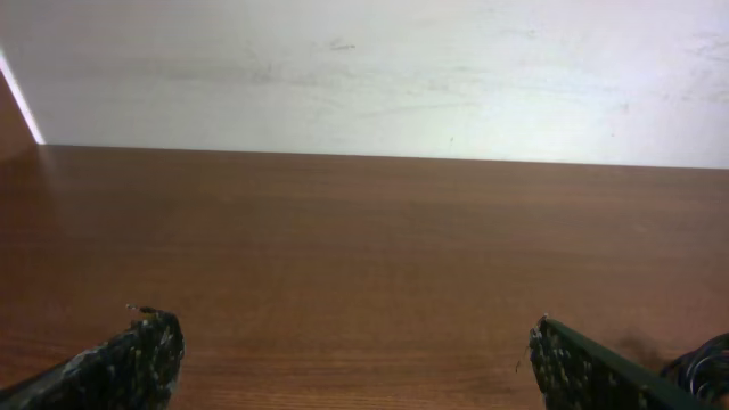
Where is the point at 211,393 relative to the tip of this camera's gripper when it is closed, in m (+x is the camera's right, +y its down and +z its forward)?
(-0.106, 0.097, 0.160)

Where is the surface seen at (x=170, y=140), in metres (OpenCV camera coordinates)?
(-0.330, -0.110, 0.623)

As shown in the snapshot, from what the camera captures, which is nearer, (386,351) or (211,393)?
(211,393)

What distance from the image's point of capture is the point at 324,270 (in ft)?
1.211

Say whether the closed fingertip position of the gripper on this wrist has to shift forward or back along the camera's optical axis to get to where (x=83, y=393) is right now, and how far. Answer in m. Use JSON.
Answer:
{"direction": "back", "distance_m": 0.034}

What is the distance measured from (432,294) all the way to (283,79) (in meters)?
0.403

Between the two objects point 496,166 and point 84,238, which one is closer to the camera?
point 84,238

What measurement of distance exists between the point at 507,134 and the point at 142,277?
1.791 ft

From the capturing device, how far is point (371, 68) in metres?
0.558

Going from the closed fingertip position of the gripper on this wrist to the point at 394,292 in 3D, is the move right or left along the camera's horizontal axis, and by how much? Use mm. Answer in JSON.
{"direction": "right", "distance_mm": 28}

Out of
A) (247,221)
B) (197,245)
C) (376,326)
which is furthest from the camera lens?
(247,221)

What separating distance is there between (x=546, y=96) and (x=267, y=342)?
534 millimetres

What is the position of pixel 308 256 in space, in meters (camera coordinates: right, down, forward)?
(-0.060, 0.054, 0.388)

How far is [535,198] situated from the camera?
1.695 ft

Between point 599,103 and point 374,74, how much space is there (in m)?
0.357

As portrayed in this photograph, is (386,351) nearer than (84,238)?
Yes

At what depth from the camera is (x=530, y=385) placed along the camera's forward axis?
0.269 meters

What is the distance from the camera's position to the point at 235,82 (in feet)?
1.877

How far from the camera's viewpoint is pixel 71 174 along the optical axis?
0.525 meters

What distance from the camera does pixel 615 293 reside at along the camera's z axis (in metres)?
0.356

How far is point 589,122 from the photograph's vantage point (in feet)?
1.943

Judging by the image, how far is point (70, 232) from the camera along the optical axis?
407 mm

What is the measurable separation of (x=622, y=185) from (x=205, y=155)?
66.0 cm

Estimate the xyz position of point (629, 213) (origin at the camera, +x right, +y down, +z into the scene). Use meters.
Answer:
(0.352, 0.011, 0.488)

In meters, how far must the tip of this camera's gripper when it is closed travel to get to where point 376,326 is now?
0.227

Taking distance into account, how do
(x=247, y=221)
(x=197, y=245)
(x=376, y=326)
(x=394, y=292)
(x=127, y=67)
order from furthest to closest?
(x=127, y=67), (x=247, y=221), (x=197, y=245), (x=394, y=292), (x=376, y=326)

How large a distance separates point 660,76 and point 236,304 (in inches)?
26.30
